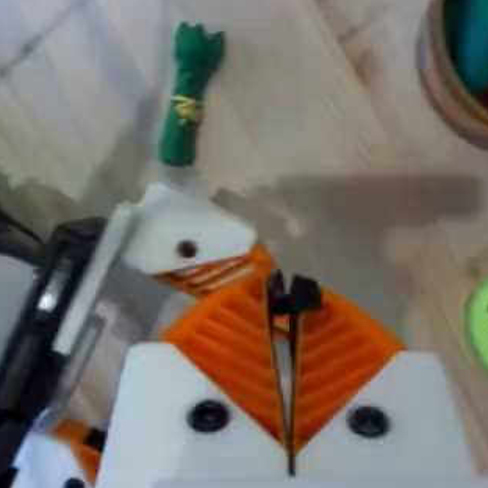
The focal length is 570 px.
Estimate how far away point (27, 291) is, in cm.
24.7
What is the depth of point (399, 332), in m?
0.442
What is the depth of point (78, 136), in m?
0.430
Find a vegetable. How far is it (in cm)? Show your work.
Pixel: (186, 89)
Edge pixels: (181, 165), (202, 25)
Apparent span = √((202 - 181)² + (165 - 25)²) = 142 px
Real span ≈ 9.7 cm
Distance = focal length × real span / apparent span = 570 × 9.7 / 142 = 38.9 cm
